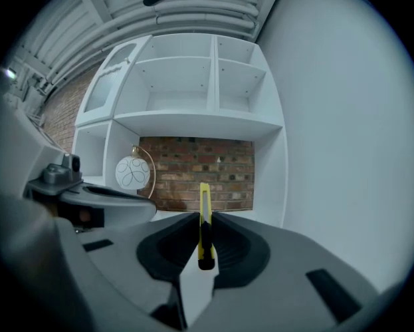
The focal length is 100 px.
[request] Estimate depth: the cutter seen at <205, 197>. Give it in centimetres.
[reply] approximately 13 cm
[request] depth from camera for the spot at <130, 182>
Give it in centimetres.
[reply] approximately 29 cm
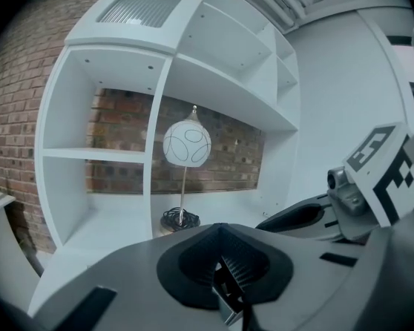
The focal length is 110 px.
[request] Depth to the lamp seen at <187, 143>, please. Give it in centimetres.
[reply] approximately 25 cm
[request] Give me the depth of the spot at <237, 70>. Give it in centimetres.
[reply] approximately 54 cm
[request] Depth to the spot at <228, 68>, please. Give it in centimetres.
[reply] approximately 51 cm
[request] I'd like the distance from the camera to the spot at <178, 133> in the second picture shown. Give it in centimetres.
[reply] approximately 25 cm
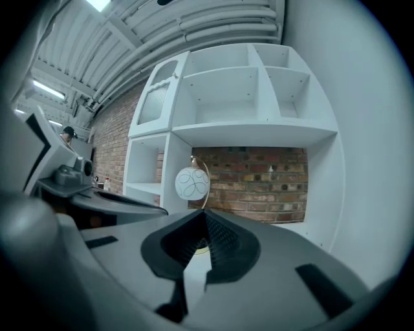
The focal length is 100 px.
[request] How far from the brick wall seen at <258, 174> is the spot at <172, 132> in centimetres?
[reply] approximately 51 cm
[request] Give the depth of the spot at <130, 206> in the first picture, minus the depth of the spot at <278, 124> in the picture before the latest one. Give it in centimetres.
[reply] -45 cm
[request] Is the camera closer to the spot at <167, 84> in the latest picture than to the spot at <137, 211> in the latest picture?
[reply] no
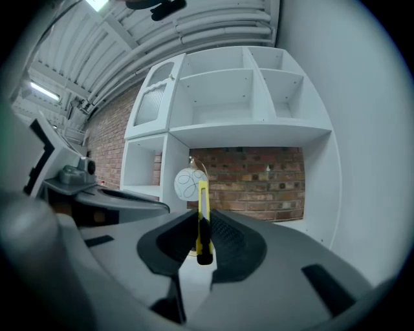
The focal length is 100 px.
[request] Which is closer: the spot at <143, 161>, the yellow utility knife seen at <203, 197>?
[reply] the yellow utility knife seen at <203, 197>
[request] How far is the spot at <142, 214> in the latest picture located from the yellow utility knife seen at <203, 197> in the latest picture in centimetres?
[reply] approximately 7 cm
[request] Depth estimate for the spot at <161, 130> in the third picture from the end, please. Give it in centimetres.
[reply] approximately 50 cm
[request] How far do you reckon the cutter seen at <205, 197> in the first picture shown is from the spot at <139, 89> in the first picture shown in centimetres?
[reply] approximately 65 cm
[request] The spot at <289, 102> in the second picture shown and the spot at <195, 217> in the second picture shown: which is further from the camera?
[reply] the spot at <289, 102> in the second picture shown
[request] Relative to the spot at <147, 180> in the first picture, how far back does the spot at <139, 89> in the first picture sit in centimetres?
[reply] approximately 5 cm
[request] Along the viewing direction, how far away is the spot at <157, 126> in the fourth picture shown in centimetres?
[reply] approximately 37 cm
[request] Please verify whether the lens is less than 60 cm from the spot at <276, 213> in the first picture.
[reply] yes
